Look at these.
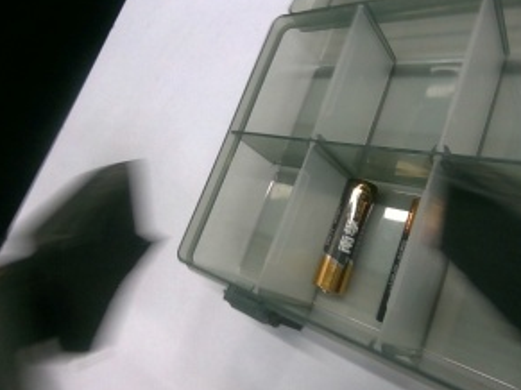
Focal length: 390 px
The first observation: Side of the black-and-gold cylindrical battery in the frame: right.
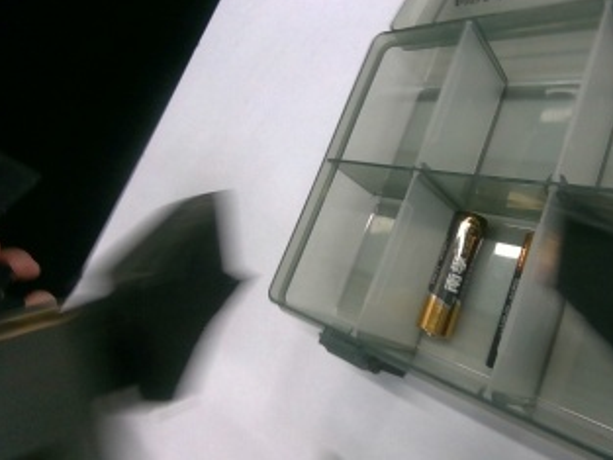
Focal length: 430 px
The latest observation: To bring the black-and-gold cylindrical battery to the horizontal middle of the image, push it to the left.
